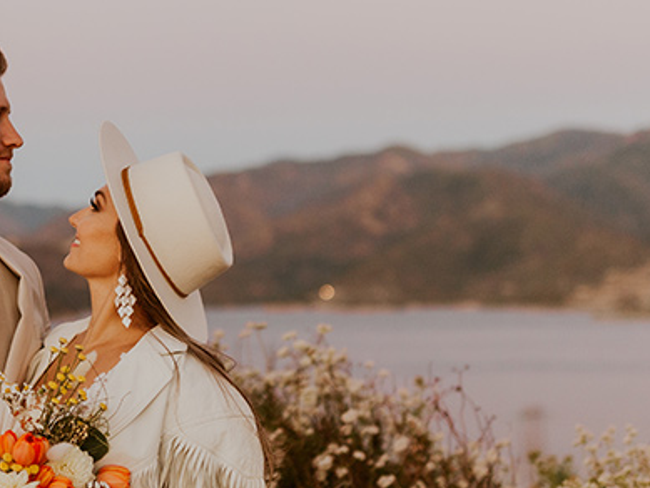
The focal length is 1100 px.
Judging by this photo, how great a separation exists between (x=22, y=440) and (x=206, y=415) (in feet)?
1.49

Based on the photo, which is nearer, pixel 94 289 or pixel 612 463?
pixel 94 289

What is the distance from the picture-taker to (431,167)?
57660 mm

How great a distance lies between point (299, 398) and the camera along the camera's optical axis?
5062mm

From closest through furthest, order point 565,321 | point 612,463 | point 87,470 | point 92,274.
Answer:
point 87,470 → point 92,274 → point 612,463 → point 565,321

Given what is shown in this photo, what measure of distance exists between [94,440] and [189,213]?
0.61m

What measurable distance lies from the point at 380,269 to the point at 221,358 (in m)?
41.5

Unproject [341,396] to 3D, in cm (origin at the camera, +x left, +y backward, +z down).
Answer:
(-8, -516, 72)

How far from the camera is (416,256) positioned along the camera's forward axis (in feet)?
149

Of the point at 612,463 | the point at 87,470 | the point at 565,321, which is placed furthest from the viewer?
the point at 565,321

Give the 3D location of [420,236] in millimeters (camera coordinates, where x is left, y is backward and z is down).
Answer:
(-3993, -47209, -280)

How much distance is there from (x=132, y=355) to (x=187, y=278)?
24 centimetres

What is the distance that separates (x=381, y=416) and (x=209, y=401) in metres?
2.62

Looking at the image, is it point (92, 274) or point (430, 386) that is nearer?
point (92, 274)

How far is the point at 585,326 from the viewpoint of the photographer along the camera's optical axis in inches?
1542

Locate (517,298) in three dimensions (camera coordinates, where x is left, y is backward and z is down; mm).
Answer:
(-7713, -45089, 2235)

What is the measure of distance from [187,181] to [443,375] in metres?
2.84

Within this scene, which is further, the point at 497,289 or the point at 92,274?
the point at 497,289

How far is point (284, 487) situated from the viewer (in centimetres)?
482

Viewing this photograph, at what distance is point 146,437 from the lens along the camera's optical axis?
8.34ft

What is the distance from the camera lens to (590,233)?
160ft

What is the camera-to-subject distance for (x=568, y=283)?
1800 inches

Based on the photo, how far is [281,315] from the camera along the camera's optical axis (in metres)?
5.51
